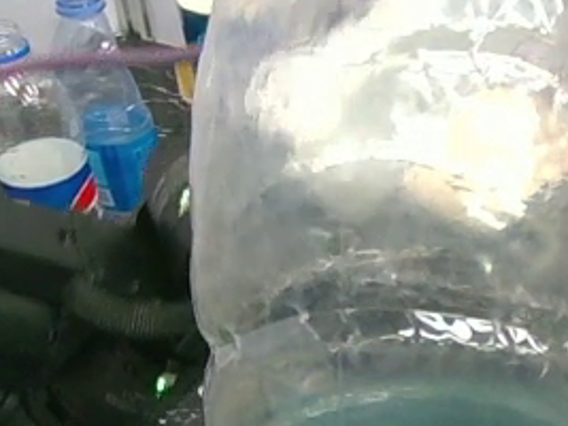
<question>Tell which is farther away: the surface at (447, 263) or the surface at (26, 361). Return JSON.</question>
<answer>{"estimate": "surface at (26, 361)"}</answer>
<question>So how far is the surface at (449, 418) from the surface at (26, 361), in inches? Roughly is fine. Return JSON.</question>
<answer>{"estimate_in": 10}</answer>
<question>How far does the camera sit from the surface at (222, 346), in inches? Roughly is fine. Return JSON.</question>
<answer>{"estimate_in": 4}</answer>
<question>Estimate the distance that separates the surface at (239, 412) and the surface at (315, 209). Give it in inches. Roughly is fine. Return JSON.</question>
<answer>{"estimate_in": 1}</answer>
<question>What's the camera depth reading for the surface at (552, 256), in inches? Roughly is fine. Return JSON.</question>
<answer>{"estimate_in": 4}</answer>
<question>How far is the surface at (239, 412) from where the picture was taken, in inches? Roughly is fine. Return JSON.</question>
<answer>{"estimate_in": 4}</answer>
